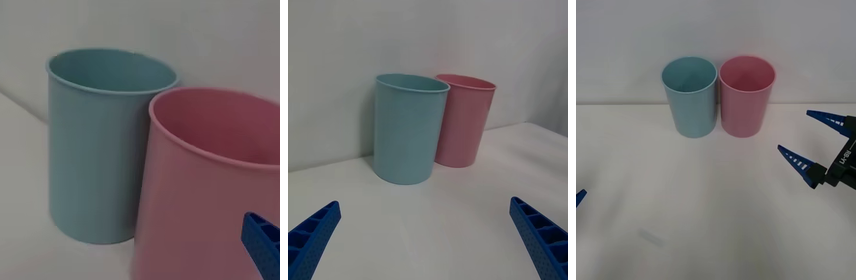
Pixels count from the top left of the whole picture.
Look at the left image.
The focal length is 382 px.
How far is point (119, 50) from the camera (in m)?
0.54
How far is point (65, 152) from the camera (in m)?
0.46
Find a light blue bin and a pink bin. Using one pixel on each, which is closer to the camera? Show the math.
Light blue bin: pixel (105, 142), depth ≈ 42.8 cm
Pink bin: pixel (230, 214), depth ≈ 32.0 cm
Depths: 32.0 < 42.8
Closer: pink bin
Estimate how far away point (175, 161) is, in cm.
32.9
